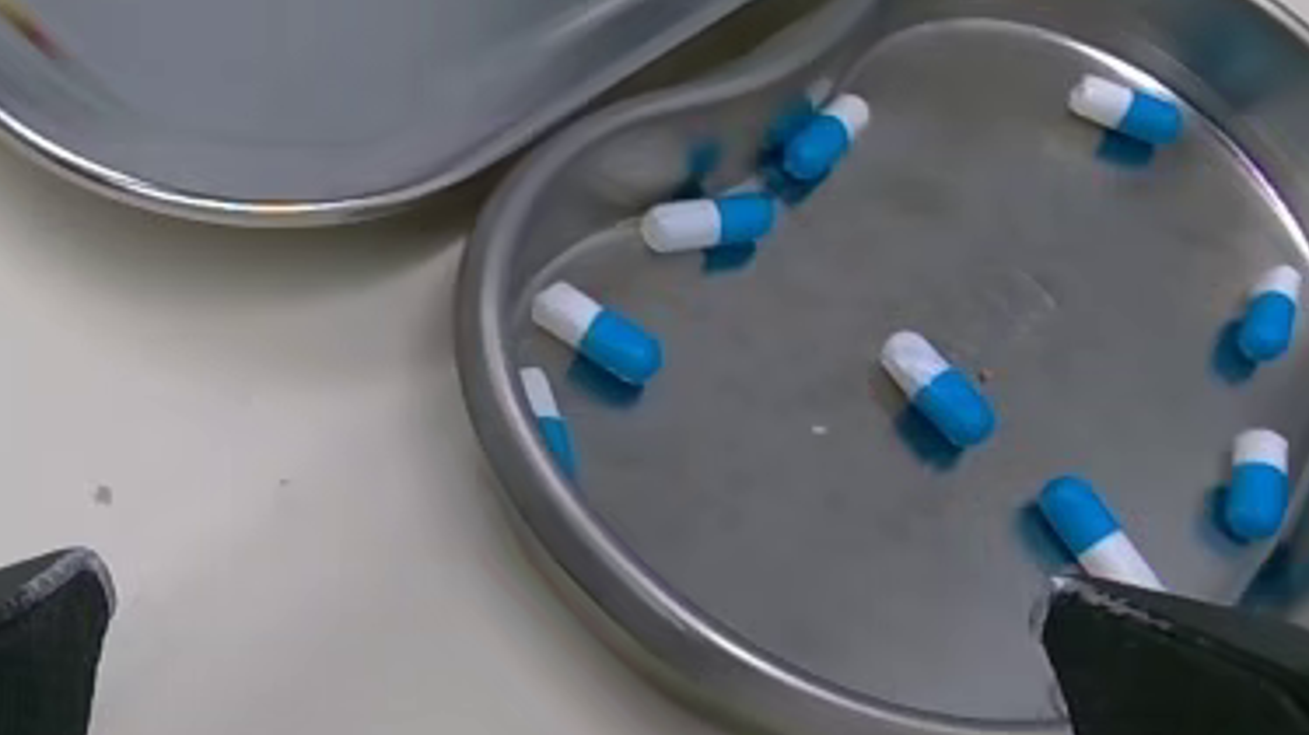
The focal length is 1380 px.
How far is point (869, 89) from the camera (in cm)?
23.7
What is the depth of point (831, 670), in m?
0.183
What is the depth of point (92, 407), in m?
0.182
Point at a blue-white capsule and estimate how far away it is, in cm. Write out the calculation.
Location: (946, 400)
Edges: (889, 339), (985, 436)
Size in pixels = √((985 − 889)² + (436 − 339)²) = 136 px
Real size ≈ 2.1 cm
Distance = focal length × real size ÷ size in pixels = 1380 × 2.1 ÷ 136 = 21.3 cm
